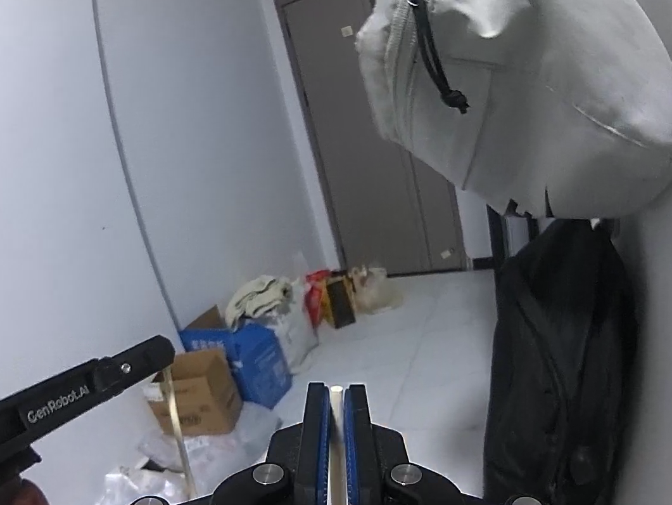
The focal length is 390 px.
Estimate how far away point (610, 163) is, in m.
0.187
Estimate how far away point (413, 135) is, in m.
0.245
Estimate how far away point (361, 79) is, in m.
2.101
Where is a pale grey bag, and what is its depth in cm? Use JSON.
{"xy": [511, 61], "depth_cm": 17.7}
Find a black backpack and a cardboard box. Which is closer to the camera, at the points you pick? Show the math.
Black backpack: pixel (564, 344), depth ≈ 29.1 cm
Cardboard box: pixel (254, 353), depth ≈ 137.0 cm
Comparison: 29.1 < 137.0
Closer to the camera: black backpack
